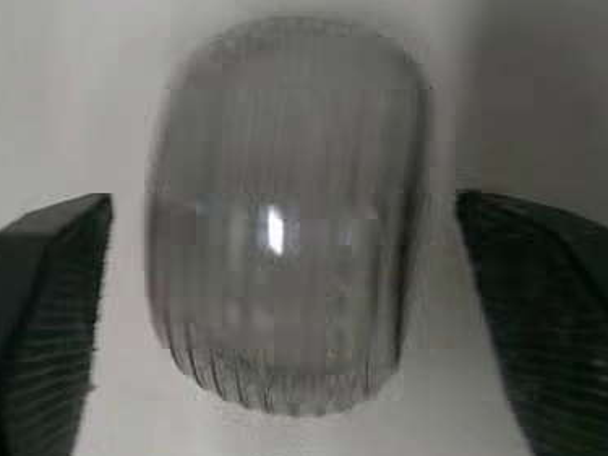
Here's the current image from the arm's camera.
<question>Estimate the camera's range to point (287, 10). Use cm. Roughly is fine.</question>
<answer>I'd say 11 centimeters.</answer>
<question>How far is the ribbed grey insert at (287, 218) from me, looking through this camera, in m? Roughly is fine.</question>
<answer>Depth: 0.09 meters.</answer>
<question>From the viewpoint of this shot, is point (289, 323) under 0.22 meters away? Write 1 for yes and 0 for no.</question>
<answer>1</answer>
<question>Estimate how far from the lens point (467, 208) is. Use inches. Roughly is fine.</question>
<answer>Its depth is about 4 inches.</answer>
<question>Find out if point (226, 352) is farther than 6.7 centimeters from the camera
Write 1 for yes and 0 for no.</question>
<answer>1</answer>
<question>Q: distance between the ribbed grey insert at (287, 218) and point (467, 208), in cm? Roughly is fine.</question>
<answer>~3 centimeters</answer>
